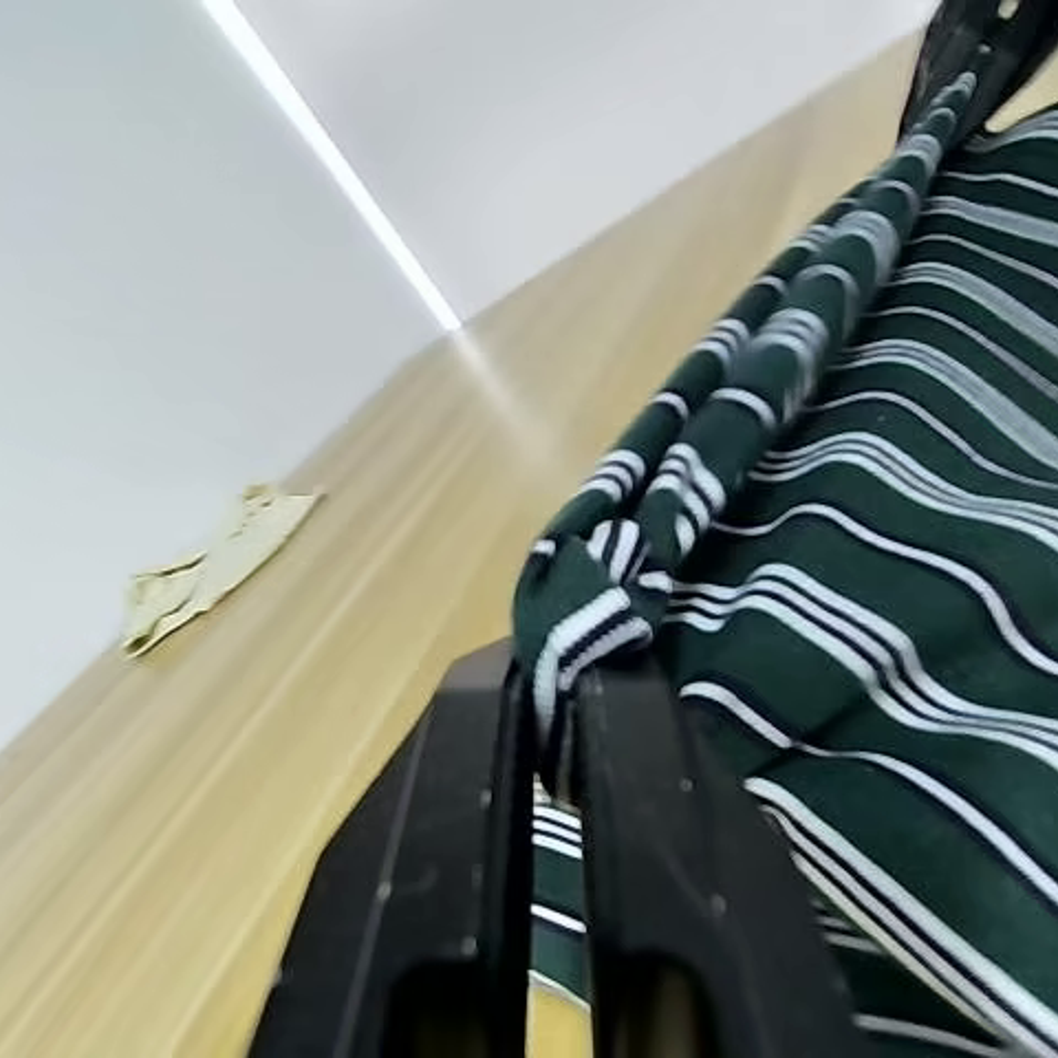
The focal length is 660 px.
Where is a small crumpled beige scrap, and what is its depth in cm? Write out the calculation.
Pixel: (219, 569)
Endpoints: (122, 634), (298, 494)
Apparent size = √((298 − 122)² + (634 − 494)²) = 225 px
True size ≈ 21.9 cm
Distance from the camera = focal length × true size ÷ apparent size = 660 × 21.9 ÷ 225 = 64.2 cm
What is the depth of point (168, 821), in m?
0.315
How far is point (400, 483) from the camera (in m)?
0.551
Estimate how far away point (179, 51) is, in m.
0.773
